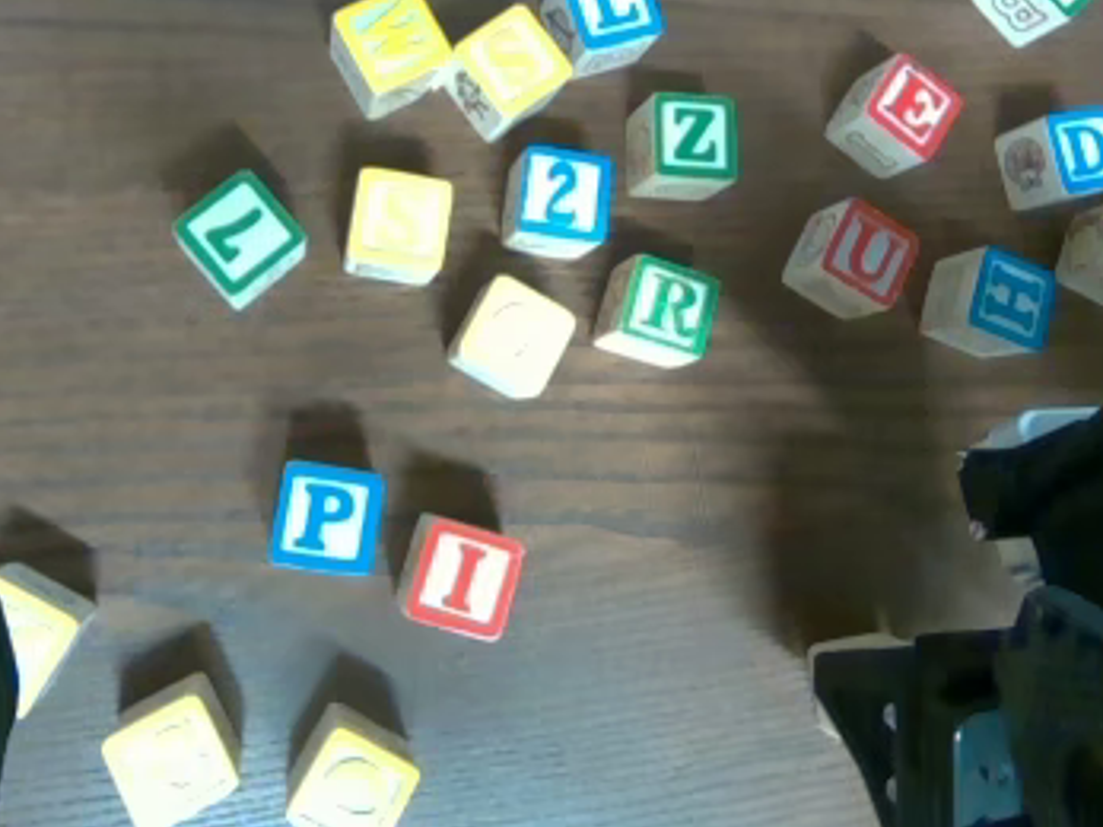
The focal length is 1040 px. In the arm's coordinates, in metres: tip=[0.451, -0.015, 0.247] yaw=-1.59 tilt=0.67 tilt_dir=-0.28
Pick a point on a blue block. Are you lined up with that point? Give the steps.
Blue block: pixel (332, 494)
Spot straight below the gripper: (338, 533)
Error right in the image ≈ -0.002 m
Error up in the image ≈ 0.011 m
Image right, in the arm's axes = (cos(yaw), sin(yaw)) = (cos(-1.59), sin(-1.59)) = (-0.019, -1.000)
Image up, in the arm's axes = (-sin(yaw), cos(yaw)) = (1.000, -0.019)
Move = error right * image right + error up * image up = -0.002 * (-0.019, -1.000) + 0.011 * (1.000, -0.019) = (0.011, 0.002) m
Goal = tip + move = (0.451, -0.015) + (0.011, 0.002) = (0.462, -0.013) m
Distance to move = sqrt(0.011^2 + 0.002^2) = 0.011 m
Lined up (within 0.02 m)? 0.011 < 0.02, so yes
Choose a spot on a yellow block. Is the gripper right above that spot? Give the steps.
Yellow block: pixel (166, 755)
Spot straight below the gripper: (338, 533)
Error right in the image ≈ -0.046 m
Error up in the image ≈ -0.062 m
Image right, in the arm's axes = (cos(yaw), sin(yaw)) = (cos(-1.59), sin(-1.59)) = (-0.019, -1.000)
Image up, in the arm's axes = (-sin(yaw), cos(yaw)) = (1.000, -0.019)
Move = error right * image right + error up * image up = -0.046 * (-0.019, -1.000) + (-0.062) * (1.000, -0.019) = (-0.061, 0.047) m
Goal = tip + move = (0.451, -0.015) + (-0.061, 0.047) = (0.390, 0.032) m
Distance to move = sqrt((-0.061)^2 + 0.047^2) = 0.077 m
Lined up (within 0.02 m)? 0.077 >= 0.02, so no
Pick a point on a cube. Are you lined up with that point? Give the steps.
Cube: pixel (685, 122)
Spot straight below the gripper: (338, 533)
Error right in the image ≈ 0.111 m
Error up in the image ≈ 0.136 m
Image right, in the arm's axes = (cos(yaw), sin(yaw)) = (cos(-1.59), sin(-1.59)) = (-0.019, -1.000)
Image up, in the arm's axes = (-sin(yaw), cos(yaw)) = (1.000, -0.019)
Move = error right * image right + error up * image up = 0.111 * (-0.019, -1.000) + 0.136 * (1.000, -0.019) = (0.134, -0.114) m
Goal = tip + move = (0.451, -0.015) + (0.134, -0.114) = (0.585, -0.129) m
Distance to move = sqrt(0.134^2 + (-0.114)^2) = 0.176 m
Lined up (within 0.02 m)? 0.176 >= 0.02, so no
